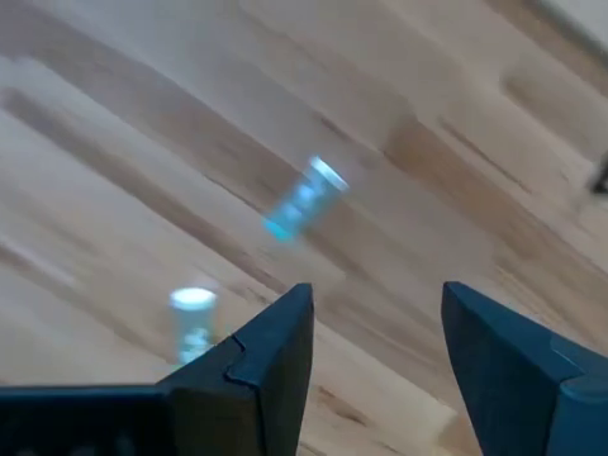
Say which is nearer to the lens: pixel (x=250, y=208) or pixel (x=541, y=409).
Pixel (x=541, y=409).
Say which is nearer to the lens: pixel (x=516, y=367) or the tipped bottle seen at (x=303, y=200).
Pixel (x=516, y=367).
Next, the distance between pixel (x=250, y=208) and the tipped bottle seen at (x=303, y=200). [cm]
4.0 centimetres.
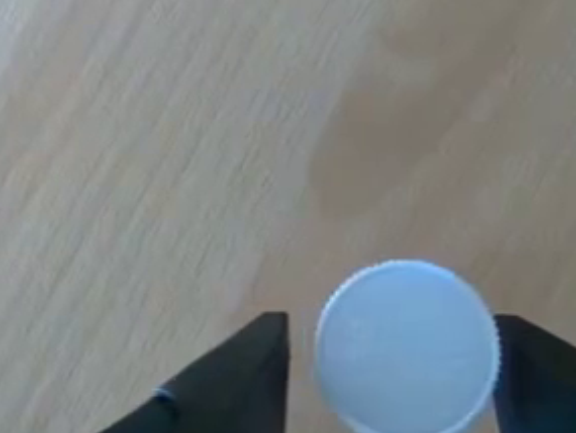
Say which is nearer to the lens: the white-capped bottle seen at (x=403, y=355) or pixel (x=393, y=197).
The white-capped bottle seen at (x=403, y=355).
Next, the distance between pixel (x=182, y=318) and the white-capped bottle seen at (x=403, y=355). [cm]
8.1 centimetres.
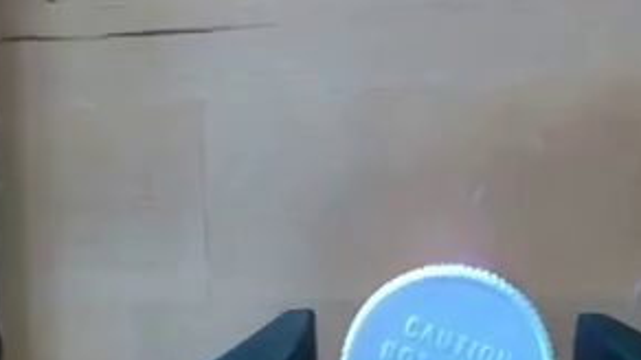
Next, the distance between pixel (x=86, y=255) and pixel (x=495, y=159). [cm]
9.7 centimetres.
